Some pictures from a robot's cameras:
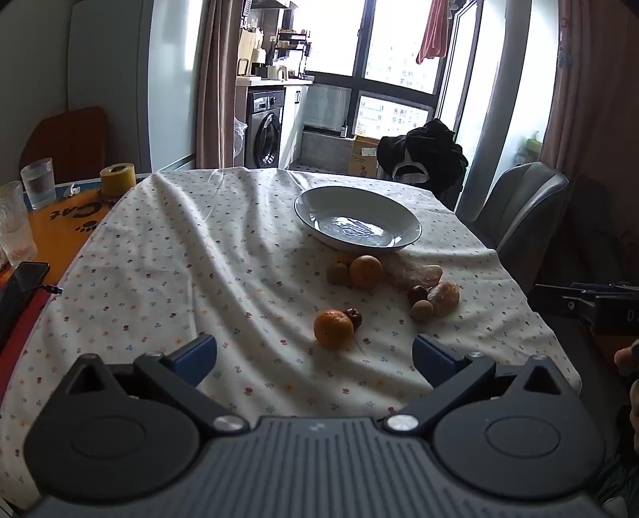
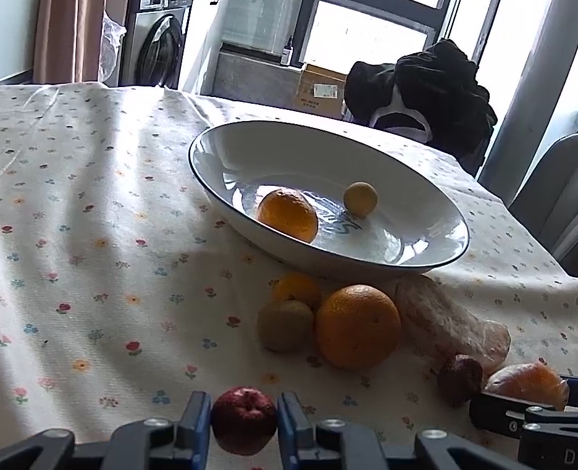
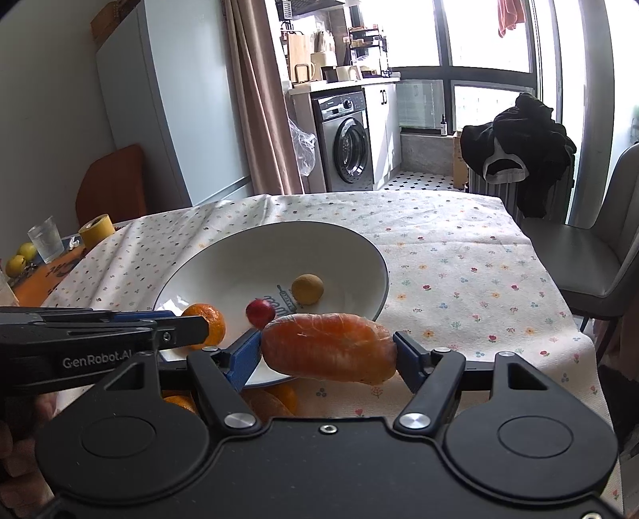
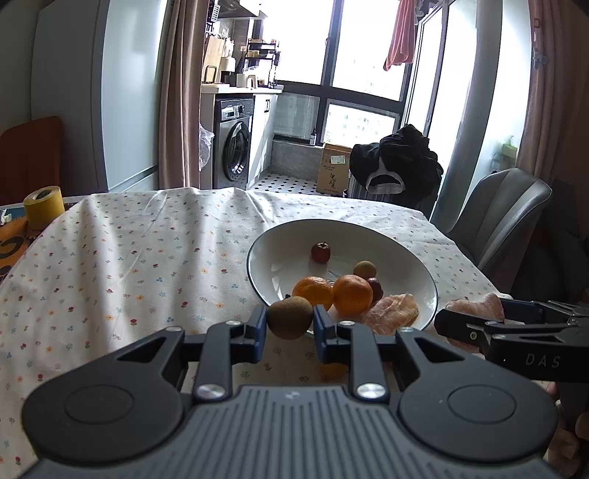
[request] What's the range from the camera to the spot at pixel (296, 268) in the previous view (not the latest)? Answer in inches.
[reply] 12.0 inches
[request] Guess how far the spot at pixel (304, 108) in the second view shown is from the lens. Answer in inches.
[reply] 99.6 inches
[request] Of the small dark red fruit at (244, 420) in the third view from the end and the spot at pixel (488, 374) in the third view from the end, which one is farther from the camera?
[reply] the spot at pixel (488, 374) in the third view from the end
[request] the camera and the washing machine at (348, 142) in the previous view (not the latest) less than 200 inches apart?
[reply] yes
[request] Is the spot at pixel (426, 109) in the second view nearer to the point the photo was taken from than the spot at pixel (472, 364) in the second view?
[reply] no
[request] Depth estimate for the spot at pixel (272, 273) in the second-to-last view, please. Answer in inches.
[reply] 12.1 inches
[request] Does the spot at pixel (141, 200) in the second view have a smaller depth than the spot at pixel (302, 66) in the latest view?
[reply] yes
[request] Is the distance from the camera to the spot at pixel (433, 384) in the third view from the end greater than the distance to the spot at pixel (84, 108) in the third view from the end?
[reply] no
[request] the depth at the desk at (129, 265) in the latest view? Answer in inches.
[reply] 11.4 inches
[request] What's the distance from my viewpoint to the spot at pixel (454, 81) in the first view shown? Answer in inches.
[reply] 78.5 inches
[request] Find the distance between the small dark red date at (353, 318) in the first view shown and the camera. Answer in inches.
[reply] 12.2 inches
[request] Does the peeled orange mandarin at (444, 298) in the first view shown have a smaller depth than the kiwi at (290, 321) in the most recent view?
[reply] no
